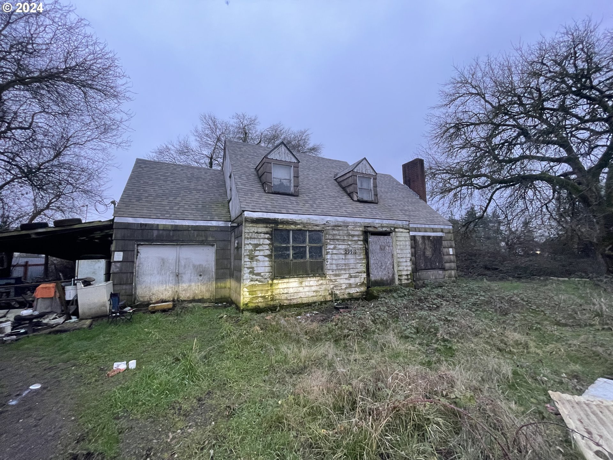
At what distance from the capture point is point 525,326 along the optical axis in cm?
612

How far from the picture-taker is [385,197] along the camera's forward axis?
13391 millimetres

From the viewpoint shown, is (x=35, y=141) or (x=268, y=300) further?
(x=35, y=141)

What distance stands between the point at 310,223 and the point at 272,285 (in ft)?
8.88

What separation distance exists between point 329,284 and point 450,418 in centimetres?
676

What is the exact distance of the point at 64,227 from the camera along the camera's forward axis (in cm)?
767

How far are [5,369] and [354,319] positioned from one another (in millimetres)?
7459

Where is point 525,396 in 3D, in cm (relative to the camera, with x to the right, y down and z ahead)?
(306, 233, 342)

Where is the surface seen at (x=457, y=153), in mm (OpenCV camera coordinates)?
(8732, -4389, 14094)

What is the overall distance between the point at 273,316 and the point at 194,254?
14.7ft

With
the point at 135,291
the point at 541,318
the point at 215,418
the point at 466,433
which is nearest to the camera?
the point at 466,433

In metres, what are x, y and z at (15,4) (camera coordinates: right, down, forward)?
(-10.89, -8.45, 9.16)

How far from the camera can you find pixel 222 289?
32.3 feet

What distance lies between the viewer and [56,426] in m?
3.14

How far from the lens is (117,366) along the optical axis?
460 cm

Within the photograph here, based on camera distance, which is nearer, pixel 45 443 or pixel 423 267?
pixel 45 443

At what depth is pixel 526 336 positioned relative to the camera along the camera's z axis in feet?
18.4

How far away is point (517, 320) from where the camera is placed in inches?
262

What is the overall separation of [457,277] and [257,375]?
1534 cm

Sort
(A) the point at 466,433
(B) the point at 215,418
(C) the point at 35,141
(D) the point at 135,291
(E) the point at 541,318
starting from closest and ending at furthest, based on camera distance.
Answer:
1. (A) the point at 466,433
2. (B) the point at 215,418
3. (E) the point at 541,318
4. (D) the point at 135,291
5. (C) the point at 35,141

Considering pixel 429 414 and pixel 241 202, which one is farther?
pixel 241 202

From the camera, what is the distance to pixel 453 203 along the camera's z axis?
15.0m

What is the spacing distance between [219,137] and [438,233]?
21.9 meters
